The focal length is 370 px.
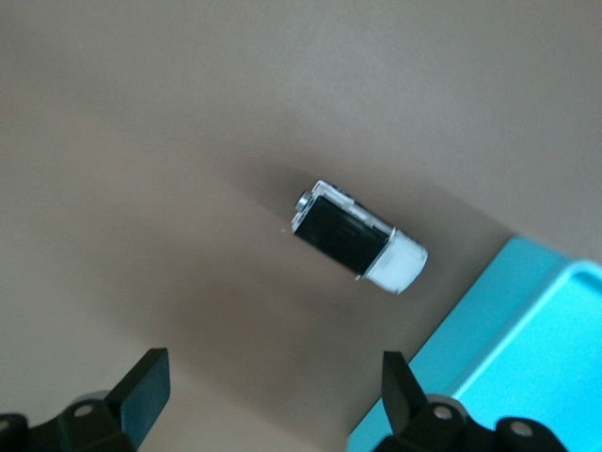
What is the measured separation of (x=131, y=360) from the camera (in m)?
0.432

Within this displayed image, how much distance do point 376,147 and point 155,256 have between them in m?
0.256

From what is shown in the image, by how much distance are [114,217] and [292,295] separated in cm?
20.6

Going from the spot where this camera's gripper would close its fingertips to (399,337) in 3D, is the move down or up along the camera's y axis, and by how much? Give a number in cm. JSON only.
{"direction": "down", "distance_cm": 5.6}

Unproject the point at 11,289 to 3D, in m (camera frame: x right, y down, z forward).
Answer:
(-0.344, 0.073, 0.425)

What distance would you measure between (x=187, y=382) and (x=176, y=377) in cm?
1.5

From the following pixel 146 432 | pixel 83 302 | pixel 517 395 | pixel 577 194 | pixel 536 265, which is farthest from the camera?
pixel 83 302

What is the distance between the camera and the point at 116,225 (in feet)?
1.269

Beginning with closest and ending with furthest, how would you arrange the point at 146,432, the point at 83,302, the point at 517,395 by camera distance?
the point at 146,432, the point at 517,395, the point at 83,302

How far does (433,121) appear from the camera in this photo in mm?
324

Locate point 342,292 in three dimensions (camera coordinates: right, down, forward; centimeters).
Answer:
(4.1, 6.7, 37.7)

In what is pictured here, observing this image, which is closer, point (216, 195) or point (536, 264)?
point (536, 264)

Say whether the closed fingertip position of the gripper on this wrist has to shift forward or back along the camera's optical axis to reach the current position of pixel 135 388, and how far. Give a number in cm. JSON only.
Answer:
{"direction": "back", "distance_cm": 4.4}

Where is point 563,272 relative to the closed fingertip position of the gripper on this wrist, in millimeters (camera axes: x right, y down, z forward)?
(189, -29, 83)

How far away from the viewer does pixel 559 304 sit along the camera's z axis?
1.152ft

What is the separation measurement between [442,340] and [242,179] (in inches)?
9.77

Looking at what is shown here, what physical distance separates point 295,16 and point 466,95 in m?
0.163

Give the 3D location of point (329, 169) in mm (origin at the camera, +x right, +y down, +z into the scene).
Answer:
(25, -55, 346)

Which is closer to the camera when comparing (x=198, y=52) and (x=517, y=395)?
(x=198, y=52)

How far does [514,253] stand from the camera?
317mm

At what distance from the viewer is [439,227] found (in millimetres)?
348

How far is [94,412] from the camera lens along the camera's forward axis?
10.5 centimetres

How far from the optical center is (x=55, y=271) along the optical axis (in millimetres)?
411

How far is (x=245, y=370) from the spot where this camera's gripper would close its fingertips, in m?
0.279

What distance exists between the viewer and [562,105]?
308mm

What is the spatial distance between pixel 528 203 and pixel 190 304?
35.5cm

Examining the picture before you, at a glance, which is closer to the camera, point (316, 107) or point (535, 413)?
point (316, 107)
